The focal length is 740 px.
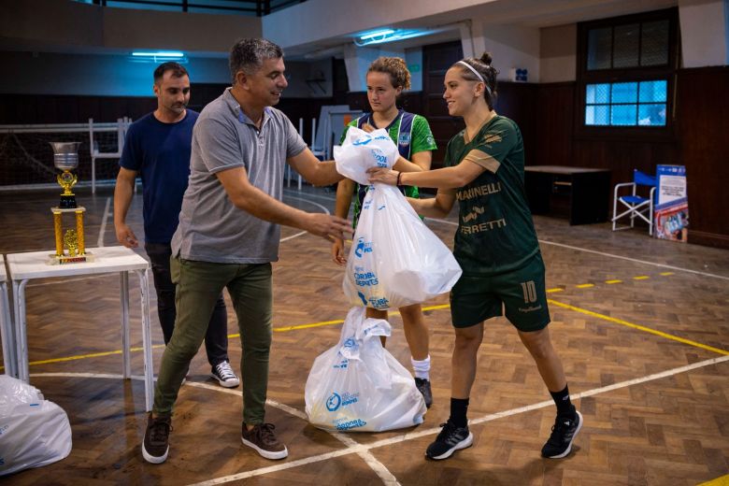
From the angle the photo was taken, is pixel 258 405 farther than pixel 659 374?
No

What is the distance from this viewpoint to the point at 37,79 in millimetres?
17688

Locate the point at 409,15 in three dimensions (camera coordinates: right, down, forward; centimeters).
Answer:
(75, -379, 1225)

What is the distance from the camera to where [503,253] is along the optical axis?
3.02m

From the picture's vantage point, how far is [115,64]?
18594mm

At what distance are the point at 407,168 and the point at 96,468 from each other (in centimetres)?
190

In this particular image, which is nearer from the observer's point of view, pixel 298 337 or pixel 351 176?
pixel 351 176

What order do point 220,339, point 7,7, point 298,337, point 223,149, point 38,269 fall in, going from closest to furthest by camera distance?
1. point 223,149
2. point 38,269
3. point 220,339
4. point 298,337
5. point 7,7

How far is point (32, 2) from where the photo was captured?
1452cm

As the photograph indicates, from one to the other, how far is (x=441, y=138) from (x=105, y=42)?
807 cm

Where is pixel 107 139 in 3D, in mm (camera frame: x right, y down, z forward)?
(-6346, -2555, 18219)

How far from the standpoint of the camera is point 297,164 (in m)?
3.43

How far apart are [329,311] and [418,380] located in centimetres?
209

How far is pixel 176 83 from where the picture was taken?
12.7 ft

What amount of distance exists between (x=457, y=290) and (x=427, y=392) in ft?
2.98

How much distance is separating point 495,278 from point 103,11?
51.8ft

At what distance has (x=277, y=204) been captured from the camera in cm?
293

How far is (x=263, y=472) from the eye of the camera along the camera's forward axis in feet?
10.3

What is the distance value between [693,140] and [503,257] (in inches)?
276

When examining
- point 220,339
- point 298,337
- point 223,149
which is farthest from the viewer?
point 298,337

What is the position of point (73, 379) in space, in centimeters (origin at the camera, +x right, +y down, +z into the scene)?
(-170, 80, 430)

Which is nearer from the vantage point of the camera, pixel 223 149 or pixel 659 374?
pixel 223 149

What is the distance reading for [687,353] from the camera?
4758mm
